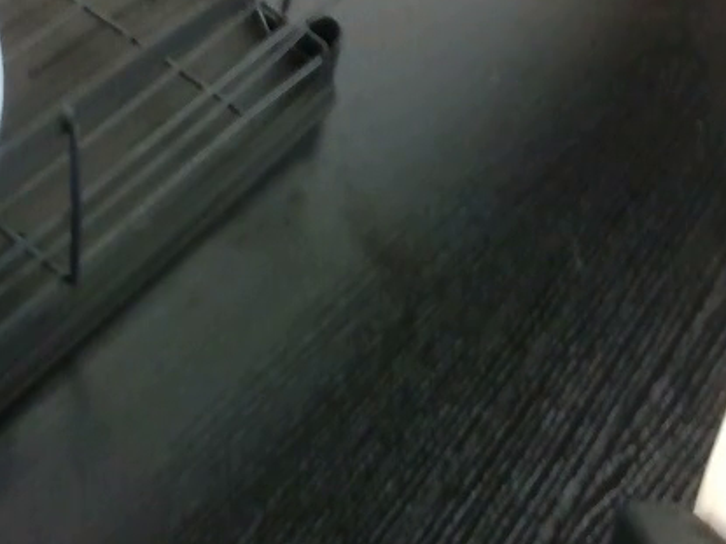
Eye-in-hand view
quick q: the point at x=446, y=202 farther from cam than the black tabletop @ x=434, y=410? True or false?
True
